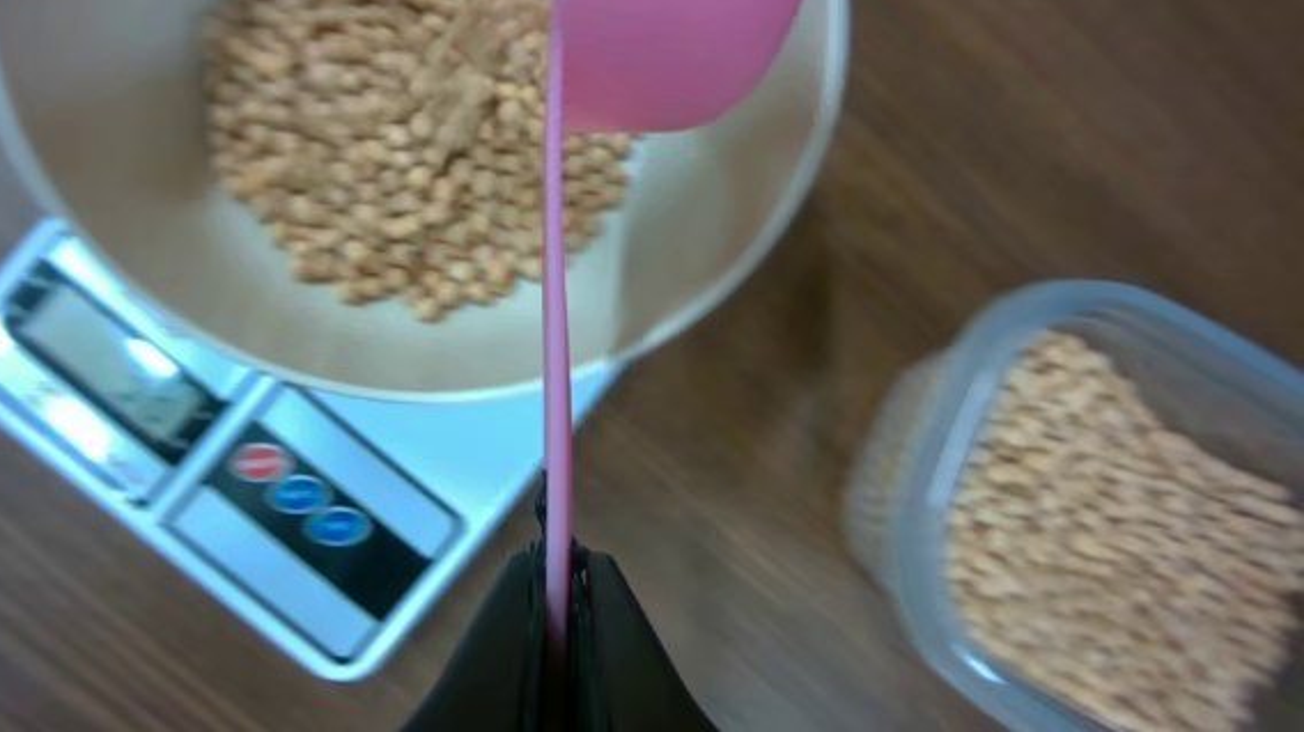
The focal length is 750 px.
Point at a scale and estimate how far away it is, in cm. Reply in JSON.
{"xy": [322, 501], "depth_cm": 21.2}
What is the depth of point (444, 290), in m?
0.195
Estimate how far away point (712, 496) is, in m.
0.248
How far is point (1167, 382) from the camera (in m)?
0.226
